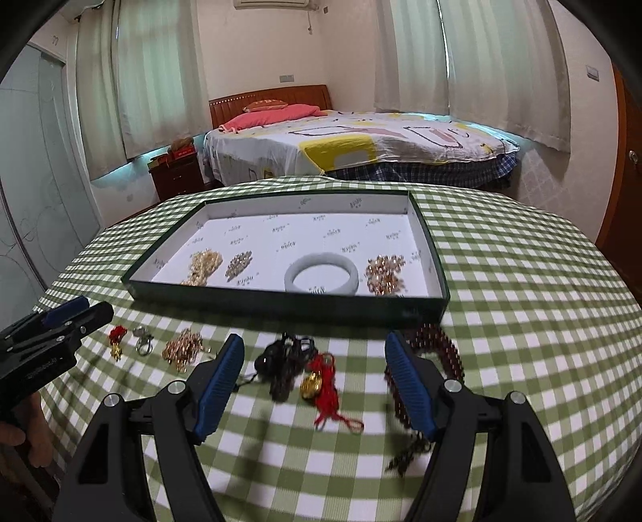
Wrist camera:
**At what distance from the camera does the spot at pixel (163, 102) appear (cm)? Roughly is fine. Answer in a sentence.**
The spot at pixel (163, 102) is at a depth of 160 centimeters.

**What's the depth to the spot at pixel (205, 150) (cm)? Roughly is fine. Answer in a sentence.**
In this image, the depth of the spot at pixel (205, 150) is roughly 201 centimeters.

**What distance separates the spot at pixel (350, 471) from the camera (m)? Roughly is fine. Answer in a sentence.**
From where the picture was taken, the spot at pixel (350, 471) is about 0.11 meters away.

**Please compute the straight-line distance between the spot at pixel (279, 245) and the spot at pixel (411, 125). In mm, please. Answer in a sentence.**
The Euclidean distance from the spot at pixel (279, 245) to the spot at pixel (411, 125) measures 1026 millimeters.

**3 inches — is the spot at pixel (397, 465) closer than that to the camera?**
nope

